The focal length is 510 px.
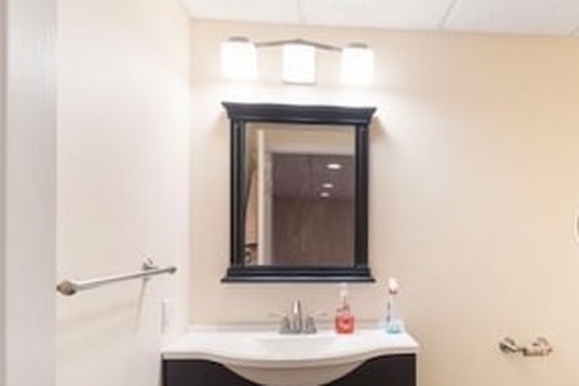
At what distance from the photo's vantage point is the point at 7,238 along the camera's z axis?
70 cm

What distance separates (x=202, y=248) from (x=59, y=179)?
117cm

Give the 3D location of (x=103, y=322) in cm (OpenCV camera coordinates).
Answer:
(-48, 35, 140)

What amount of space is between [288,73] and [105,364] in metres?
1.44

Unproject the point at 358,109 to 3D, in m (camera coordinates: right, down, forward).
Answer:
(0.33, -0.36, 2.28)

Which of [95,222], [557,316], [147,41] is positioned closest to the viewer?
[95,222]

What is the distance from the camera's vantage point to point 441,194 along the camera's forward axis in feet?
7.46

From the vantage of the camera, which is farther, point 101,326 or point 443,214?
point 443,214

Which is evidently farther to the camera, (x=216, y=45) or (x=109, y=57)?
(x=216, y=45)

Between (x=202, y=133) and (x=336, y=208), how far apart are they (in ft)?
2.23

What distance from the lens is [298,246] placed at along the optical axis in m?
2.28

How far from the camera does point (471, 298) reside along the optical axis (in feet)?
7.25

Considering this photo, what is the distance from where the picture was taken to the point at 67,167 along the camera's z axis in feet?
4.07

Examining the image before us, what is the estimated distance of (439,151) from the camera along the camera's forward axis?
90.3 inches

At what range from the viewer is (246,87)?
237 centimetres

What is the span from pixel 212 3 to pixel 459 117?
1.17 meters

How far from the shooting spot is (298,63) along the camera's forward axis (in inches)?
91.0

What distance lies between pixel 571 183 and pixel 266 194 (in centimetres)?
143

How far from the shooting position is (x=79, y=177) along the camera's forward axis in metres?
1.30

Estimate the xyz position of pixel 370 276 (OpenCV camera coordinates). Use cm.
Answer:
(38, 38, 223)

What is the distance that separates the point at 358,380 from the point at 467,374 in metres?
0.66

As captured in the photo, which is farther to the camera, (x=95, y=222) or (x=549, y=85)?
(x=549, y=85)

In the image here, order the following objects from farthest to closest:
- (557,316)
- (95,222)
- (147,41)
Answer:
(557,316)
(147,41)
(95,222)
